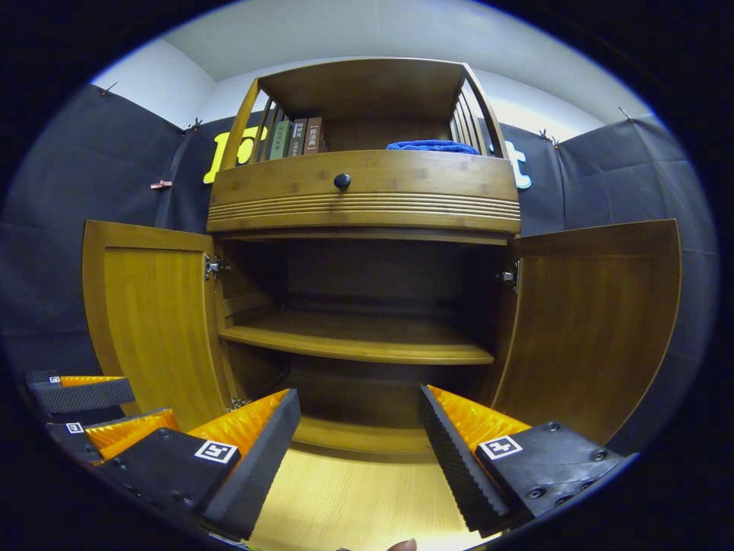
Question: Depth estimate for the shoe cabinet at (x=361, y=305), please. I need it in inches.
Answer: 28.5 inches

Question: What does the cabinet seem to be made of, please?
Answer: It seems to be made of brown wood or bamboo.

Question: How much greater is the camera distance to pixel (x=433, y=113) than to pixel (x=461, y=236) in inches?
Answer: 11.7 inches

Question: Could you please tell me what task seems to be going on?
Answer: A gripper is facing an open, empty cabinet, perhaps to put something inside or to close its doors.

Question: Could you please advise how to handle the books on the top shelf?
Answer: Grip one firmly by its spine and ease it out gently so that its neighbours don't topple.

